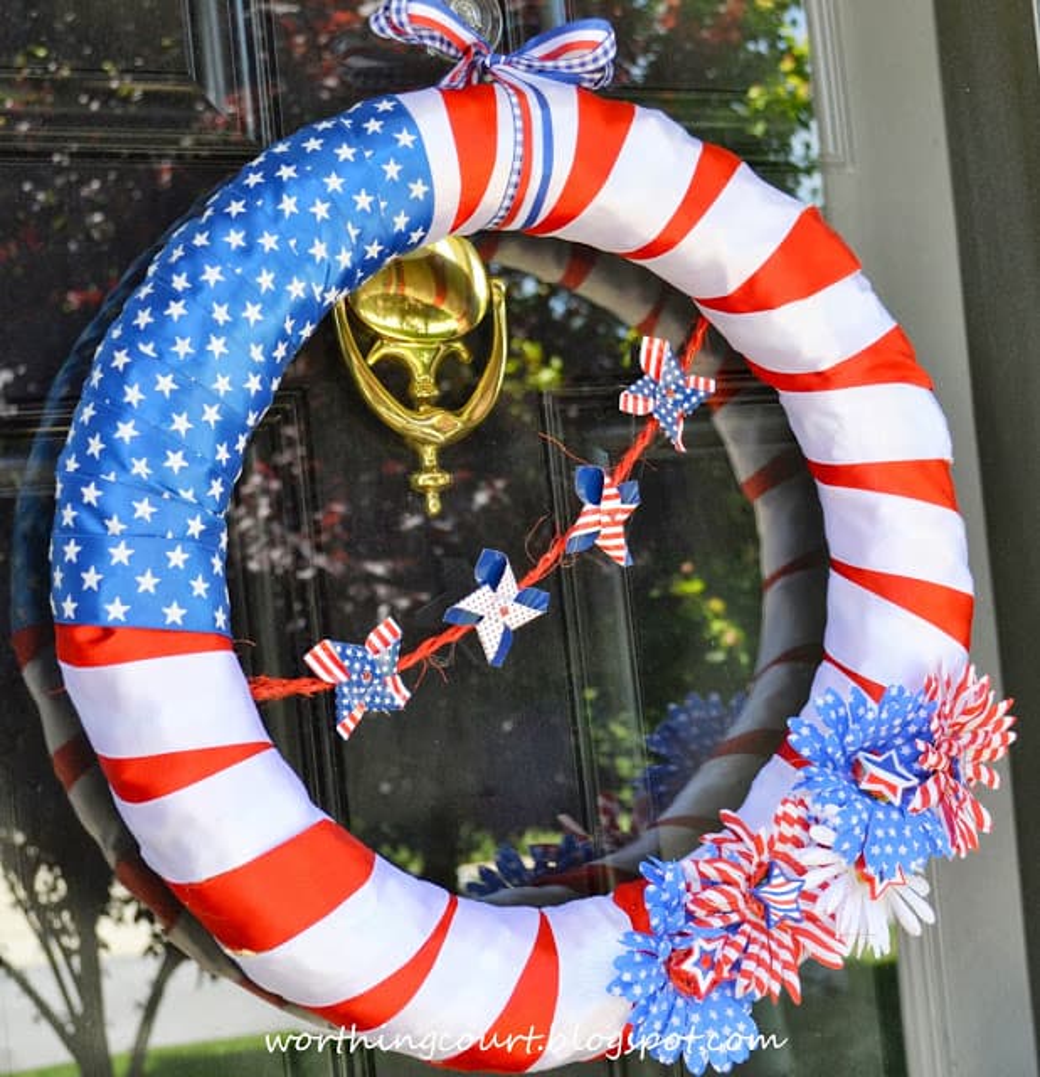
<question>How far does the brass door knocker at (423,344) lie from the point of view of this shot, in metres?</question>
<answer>The camera is 1.307 metres from the brass door knocker at (423,344).</answer>
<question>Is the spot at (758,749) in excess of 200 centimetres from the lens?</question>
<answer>No.</answer>
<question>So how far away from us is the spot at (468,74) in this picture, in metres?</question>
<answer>It's 1.258 metres away.</answer>
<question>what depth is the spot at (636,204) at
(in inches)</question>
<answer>50.0 inches, roughly.</answer>
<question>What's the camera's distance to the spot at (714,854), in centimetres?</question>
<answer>Roughly 122.7 centimetres.</answer>
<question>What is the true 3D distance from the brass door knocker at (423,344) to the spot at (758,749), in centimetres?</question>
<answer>Close to 30.4 centimetres.</answer>
